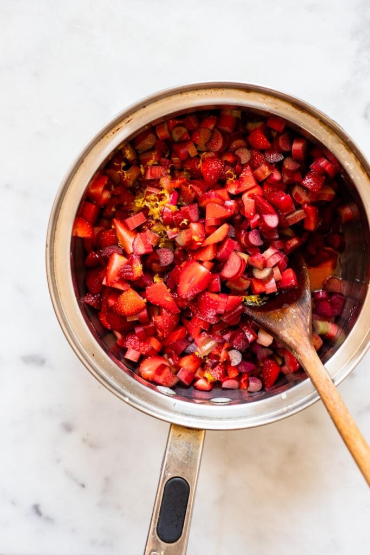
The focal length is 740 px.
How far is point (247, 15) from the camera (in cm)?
56.6
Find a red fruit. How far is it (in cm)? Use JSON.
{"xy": [193, 279], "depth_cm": 51.6}
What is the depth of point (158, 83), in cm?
56.5
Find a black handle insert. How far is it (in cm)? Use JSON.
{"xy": [173, 509], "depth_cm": 47.8}
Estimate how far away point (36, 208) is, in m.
0.57
